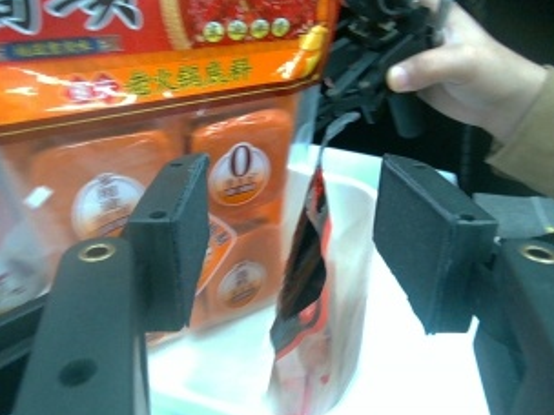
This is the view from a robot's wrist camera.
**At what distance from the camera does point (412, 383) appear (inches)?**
10.2 in

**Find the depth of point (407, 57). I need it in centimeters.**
27.2 cm

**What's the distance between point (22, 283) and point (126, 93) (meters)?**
0.128 m

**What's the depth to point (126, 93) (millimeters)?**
163 mm

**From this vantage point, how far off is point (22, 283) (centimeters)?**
21.2 cm

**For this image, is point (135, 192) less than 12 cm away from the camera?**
no

